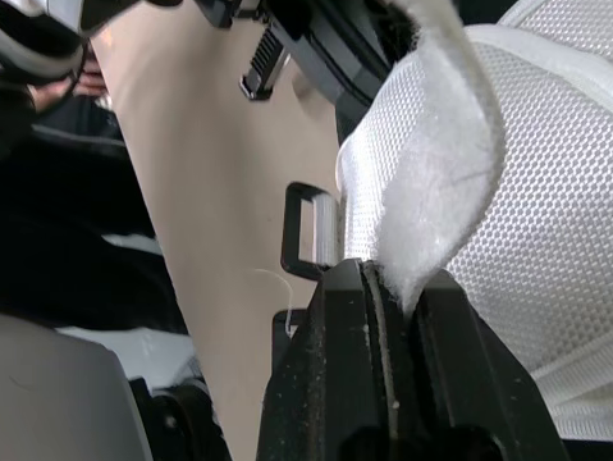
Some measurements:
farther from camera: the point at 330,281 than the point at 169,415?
no
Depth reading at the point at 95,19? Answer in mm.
141 mm
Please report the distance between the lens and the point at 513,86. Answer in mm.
122 mm
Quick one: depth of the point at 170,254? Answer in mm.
298 mm
